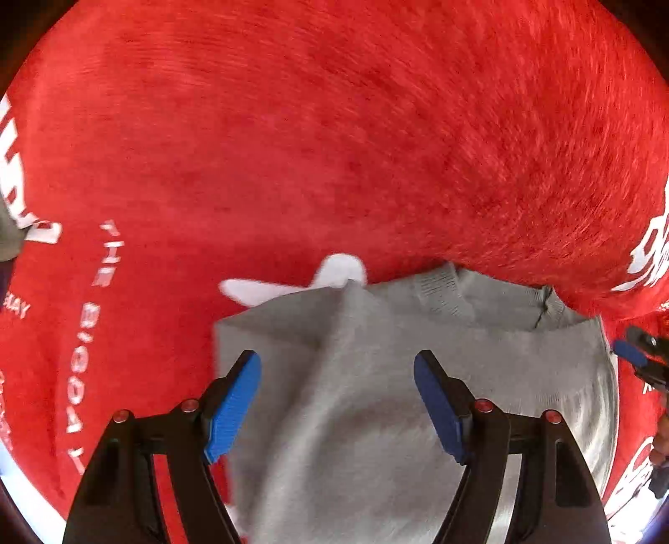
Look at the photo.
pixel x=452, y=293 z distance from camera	8 inches
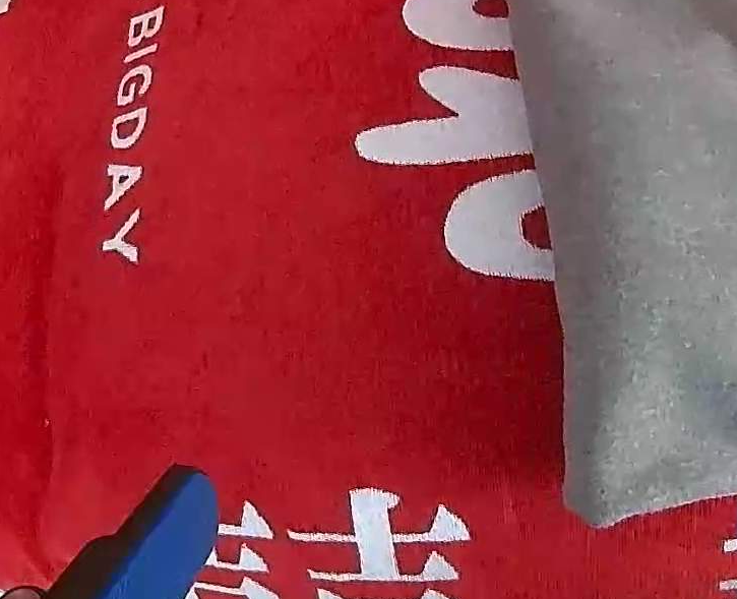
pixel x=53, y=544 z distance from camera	15 inches
